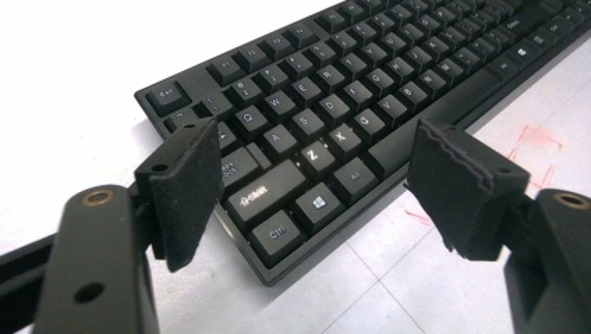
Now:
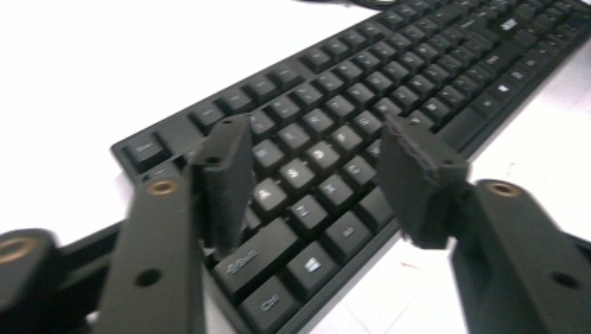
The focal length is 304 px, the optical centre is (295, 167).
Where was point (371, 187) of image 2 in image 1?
[379, 138]
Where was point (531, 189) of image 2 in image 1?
[544, 152]
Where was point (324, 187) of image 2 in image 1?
[334, 135]
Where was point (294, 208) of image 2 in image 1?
[303, 152]
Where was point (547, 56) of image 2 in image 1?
[573, 22]
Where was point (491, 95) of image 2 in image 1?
[509, 58]
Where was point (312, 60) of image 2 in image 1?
[328, 21]
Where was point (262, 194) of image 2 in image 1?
[274, 137]
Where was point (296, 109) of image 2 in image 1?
[310, 64]
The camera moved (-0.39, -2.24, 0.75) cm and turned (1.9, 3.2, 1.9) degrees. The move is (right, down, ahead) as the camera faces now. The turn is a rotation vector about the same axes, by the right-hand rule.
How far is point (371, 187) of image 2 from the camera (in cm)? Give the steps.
In image 1: (379, 138)
Lens distortion: small
With the camera's turn undone = (379, 138) rotated by (-1.9, -3.2, -1.9) degrees = (360, 146)
Shift in y = 146 - 187 = -41 px
Pixels from centre = 146 - 167 = -21 px
Depth = (focal length * move down - pixels from centre * move ahead) / shift = (304 * (-2.24) - (-21) * 0.75) / (-41) = (-680.96 - (-15.75)) / (-41) = -665.21 / (-41) = 16.2 cm
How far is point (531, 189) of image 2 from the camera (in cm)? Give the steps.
In image 1: (544, 152)
Lens distortion: small
With the camera's turn undone = (544, 152) rotated by (-1.9, -3.2, -1.9) degrees = (516, 155)
Shift in y = 155 - 189 = -34 px
Pixels from centre = 155 - 167 = -12 px
Depth = (focal length * move down - pixels from centre * move ahead) / shift = (304 * (-2.24) - (-12) * 0.75) / (-34) = (-680.96 - (-9)) / (-34) = -671.96 / (-34) = 19.8 cm
